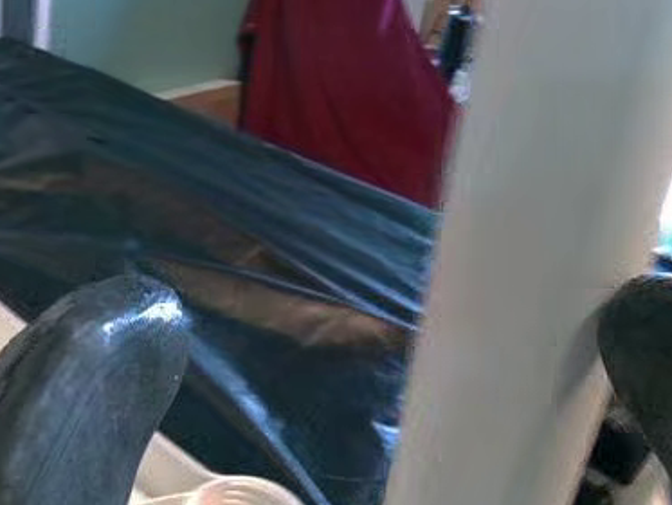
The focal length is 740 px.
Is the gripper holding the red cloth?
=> no
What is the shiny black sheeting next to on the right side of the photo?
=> It is next to a pale, upright post.
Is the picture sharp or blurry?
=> The picture is rather blurry, with soft edges and little fine detail.
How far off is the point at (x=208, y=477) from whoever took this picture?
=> 31.3 centimetres
